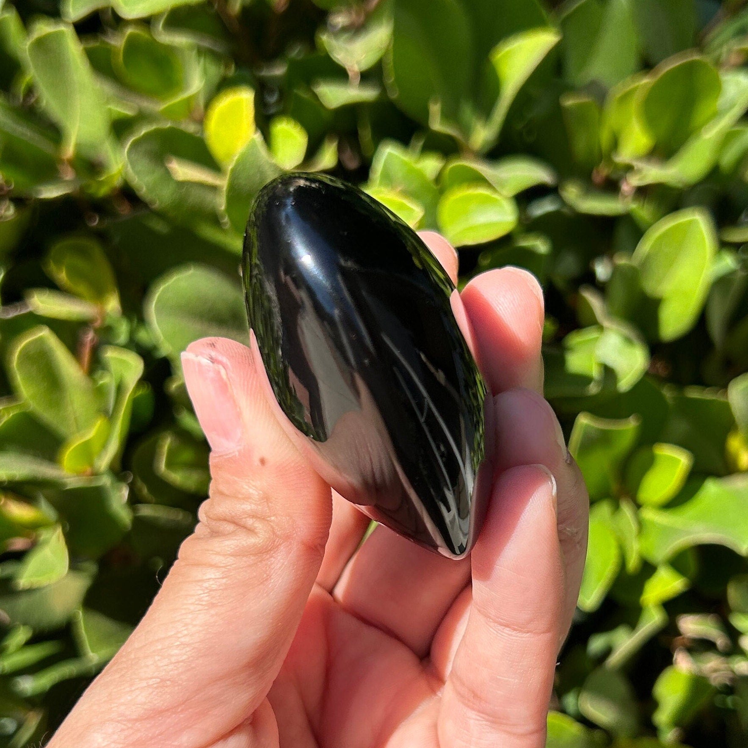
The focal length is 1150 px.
The Euclidean distance from the yellow-green leaf near 230,122 to the black obsidian stone near 369,357 measures 9.9 cm.
Seen from the camera, the black obsidian stone near 369,357 lies at a depth of 19.9 cm.
The distance from the camera to the yellow-green leaf near 230,122 is 27.3 cm.
When the green leaf near 70,89 and point 554,571 are compared by distance to the camera, the closer is point 554,571.
Measured from the camera, point 360,614 is 29.4 cm away.
